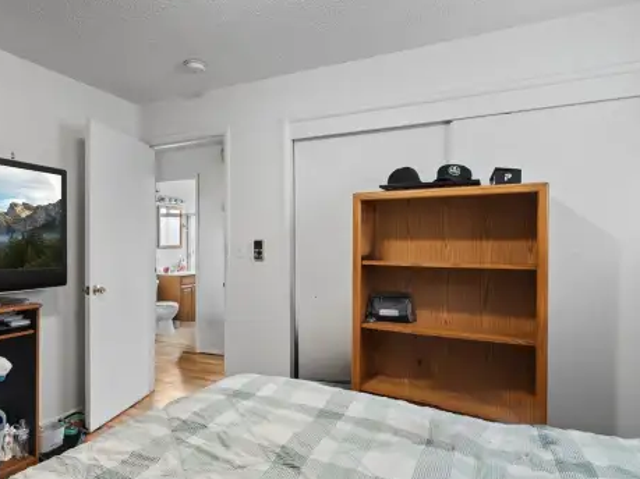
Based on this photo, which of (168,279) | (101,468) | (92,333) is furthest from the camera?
(168,279)

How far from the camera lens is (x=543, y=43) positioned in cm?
244

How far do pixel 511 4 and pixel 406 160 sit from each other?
90 centimetres

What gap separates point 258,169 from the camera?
3.03 metres

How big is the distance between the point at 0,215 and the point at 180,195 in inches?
195

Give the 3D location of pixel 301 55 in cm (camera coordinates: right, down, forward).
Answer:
(-12, -112, 268)

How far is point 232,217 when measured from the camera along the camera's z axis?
10.1 ft

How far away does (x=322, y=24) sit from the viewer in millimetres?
2330

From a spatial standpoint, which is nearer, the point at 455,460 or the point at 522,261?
the point at 455,460

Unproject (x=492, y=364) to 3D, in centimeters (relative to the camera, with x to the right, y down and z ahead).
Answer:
(89, 66, 231)

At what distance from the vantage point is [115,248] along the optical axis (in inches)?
117

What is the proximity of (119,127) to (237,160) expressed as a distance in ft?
3.51

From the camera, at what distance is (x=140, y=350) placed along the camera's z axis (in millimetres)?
3185

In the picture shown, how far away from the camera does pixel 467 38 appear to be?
8.45 ft

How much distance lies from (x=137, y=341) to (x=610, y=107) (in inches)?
130

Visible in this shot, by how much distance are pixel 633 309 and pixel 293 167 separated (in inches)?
80.1

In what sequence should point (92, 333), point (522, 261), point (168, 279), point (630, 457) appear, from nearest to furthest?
point (630, 457)
point (522, 261)
point (92, 333)
point (168, 279)

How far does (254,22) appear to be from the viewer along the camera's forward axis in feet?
7.44

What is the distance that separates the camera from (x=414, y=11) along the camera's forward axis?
7.42 ft

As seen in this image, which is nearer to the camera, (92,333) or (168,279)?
(92,333)

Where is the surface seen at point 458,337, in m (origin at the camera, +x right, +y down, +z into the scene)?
(0.65, 0.48, 2.12)

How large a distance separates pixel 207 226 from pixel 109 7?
3.01m

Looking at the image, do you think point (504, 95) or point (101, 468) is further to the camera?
point (504, 95)
